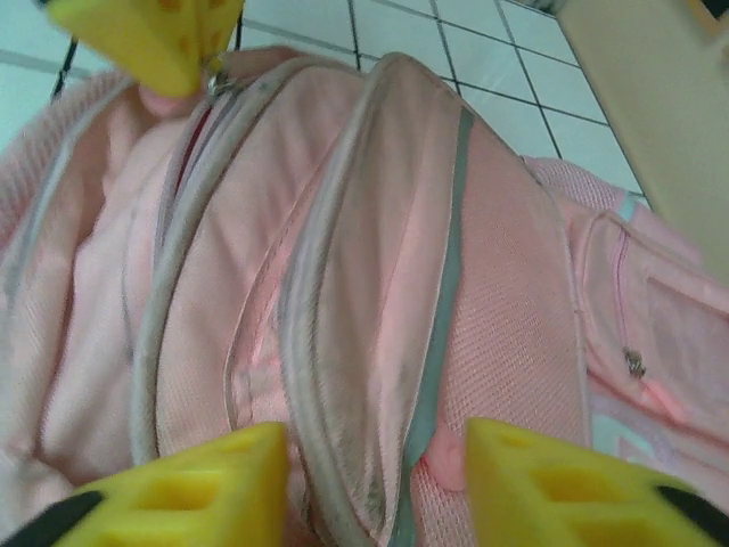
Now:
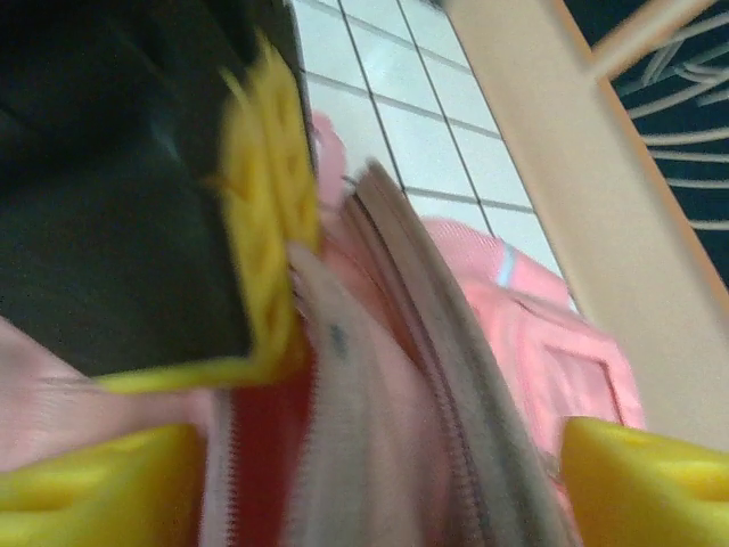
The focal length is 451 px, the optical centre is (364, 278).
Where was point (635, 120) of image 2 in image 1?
out of view
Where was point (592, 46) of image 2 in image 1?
[718, 18]
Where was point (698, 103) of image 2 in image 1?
out of view
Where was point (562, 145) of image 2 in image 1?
[678, 126]
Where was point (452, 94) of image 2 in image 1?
[550, 84]
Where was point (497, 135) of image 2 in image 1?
[601, 123]
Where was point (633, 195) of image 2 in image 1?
out of view
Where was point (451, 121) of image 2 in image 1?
[545, 106]
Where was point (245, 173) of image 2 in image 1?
out of view
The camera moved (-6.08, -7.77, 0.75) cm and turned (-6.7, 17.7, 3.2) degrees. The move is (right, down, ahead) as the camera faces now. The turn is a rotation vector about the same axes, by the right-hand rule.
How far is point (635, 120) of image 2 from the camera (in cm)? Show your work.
In image 1: out of view, so can't triangulate
Depth by eye ≈ 45.0 cm
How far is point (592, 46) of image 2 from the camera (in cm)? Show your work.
In image 1: (718, 18)
Lens distortion: small
With the camera's turn undone = (718, 18) rotated by (6.7, -17.7, -3.2) degrees = (534, -21)
Parallax in y = -21 - 46 = -67 px
Pixels from centre = -21 - 278 = -299 px
Depth = (focal length · move down - pixels from centre · move ahead) / parallax = (451 · (-7.77) - (-299) · 0.75) / (-67) = (-3504.27 - (-224.25)) / (-67) = -3280.02 / (-67) = 49.0 cm
